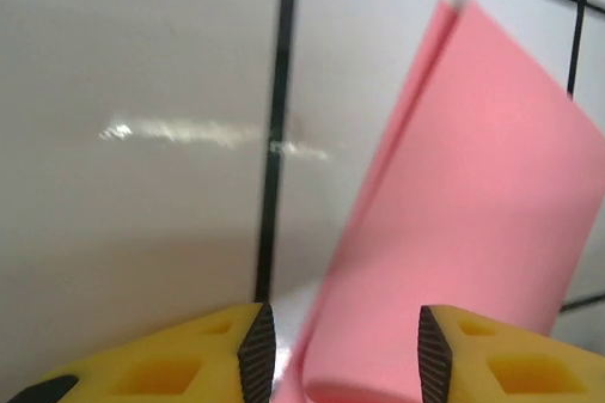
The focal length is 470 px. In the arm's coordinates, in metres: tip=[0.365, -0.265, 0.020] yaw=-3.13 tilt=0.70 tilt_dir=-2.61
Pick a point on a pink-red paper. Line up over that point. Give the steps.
Pink-red paper: pixel (483, 189)
Going straight down, the gripper lands at: (316, 305)
Error right in the image ≈ 0.053 m
Error up in the image ≈ 0.019 m
Image right, in the arm's axes = (cos(yaw), sin(yaw)) = (cos(-3.13), sin(-3.13)) = (-1.000, -0.012)
Image up, in the arm's axes = (-sin(yaw), cos(yaw)) = (0.012, -1.000)
Move = error right × image right + error up × image up = 0.053 × (-1.000, -0.012) + 0.019 × (0.012, -1.000) = (-0.053, -0.020) m
Target = tip + move = (0.365, -0.265) + (-0.053, -0.020) = (0.312, -0.285) m
Length of the move = √((-0.053)² + (-0.020)²) = 0.057 m
Lined up before moving (within 0.02 m)? 0.057 ≥ 0.02, so no
